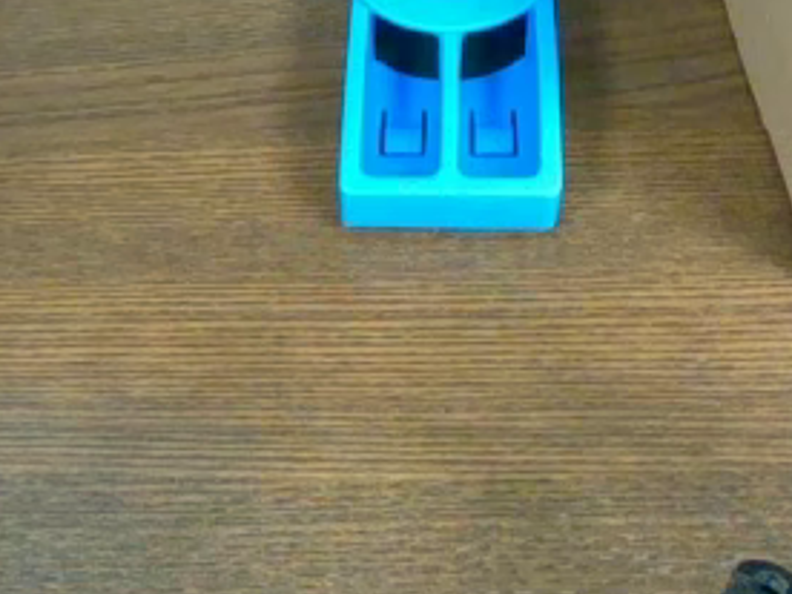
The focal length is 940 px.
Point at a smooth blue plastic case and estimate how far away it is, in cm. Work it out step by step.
Position in the image: (449, 147)
Endpoints: (351, 25), (555, 25)
Span in pixels = 555 - 351 = 204 px
Physical span ≈ 5.2 cm
Distance = focal length · physical span / span in pixels = 940 · 5.2 / 204 = 24.0 cm
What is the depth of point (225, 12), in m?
0.289
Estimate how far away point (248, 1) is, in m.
0.290
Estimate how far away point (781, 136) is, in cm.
22.5
